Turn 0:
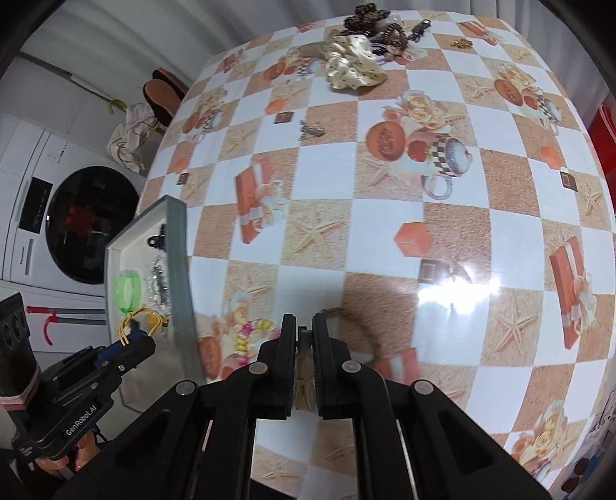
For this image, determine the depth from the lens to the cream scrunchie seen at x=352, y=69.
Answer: 19.8 centimeters.
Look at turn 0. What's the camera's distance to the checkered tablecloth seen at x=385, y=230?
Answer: 19.1 centimeters.
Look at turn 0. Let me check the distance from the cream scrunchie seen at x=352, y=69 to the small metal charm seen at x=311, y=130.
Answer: 9.4 centimeters.
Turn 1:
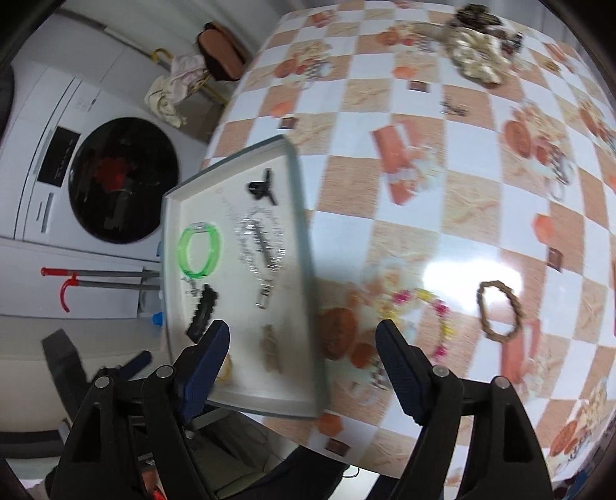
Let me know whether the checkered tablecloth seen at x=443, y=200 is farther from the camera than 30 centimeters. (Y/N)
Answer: N.
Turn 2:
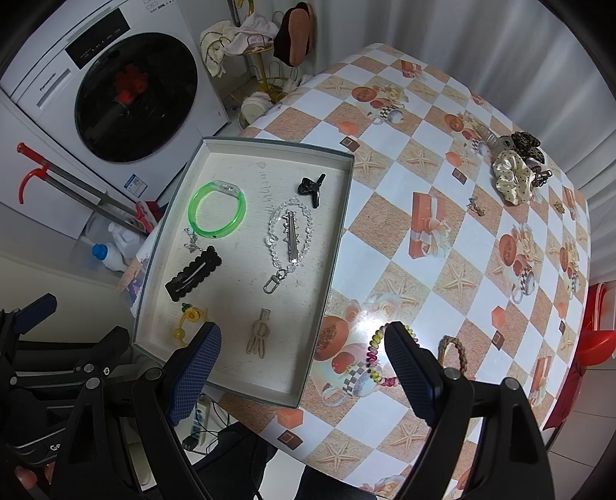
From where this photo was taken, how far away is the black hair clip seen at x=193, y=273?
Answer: 26.4 centimeters.
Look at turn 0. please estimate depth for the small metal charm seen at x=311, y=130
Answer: 23.9 centimeters.
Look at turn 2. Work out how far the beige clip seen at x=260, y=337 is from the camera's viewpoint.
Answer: 24.9 centimeters.
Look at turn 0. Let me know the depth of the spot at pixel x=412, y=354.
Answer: 16.4 centimeters.
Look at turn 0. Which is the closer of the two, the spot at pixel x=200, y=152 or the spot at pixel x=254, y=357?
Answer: The spot at pixel x=254, y=357.
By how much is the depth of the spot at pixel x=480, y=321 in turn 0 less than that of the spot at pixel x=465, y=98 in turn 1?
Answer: 3.1 centimeters.
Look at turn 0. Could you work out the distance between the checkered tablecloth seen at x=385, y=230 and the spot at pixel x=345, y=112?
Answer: 14.9 centimeters.
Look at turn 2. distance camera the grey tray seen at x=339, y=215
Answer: 27.0 centimeters.
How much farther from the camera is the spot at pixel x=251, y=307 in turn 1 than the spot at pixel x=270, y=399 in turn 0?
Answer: 18.9 centimeters.
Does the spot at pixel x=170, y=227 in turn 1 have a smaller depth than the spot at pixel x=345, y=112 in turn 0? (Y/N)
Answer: N.
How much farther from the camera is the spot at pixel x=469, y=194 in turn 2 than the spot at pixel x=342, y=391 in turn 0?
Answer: 20.9 centimeters.
